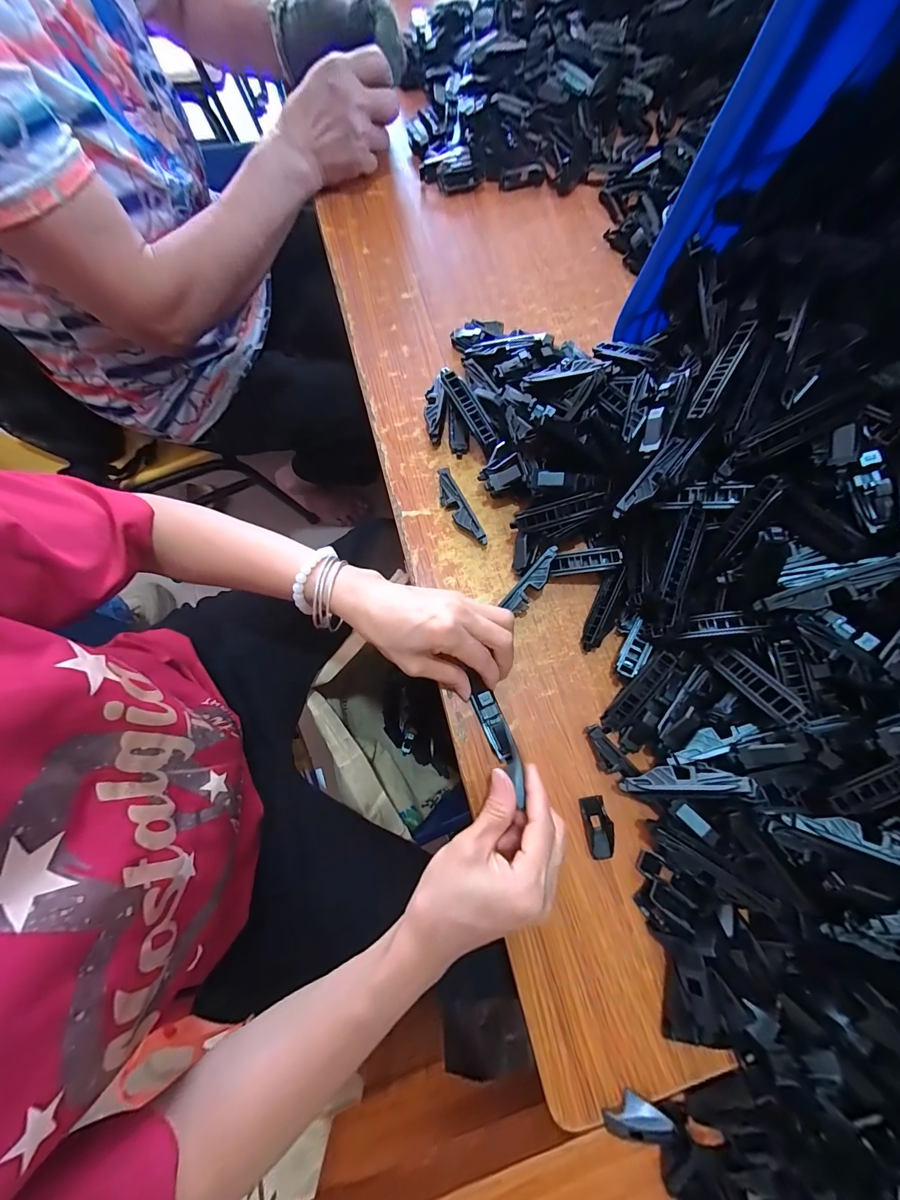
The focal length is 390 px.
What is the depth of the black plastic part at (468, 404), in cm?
35.8
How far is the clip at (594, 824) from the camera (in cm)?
29.9
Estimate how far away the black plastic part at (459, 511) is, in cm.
35.8
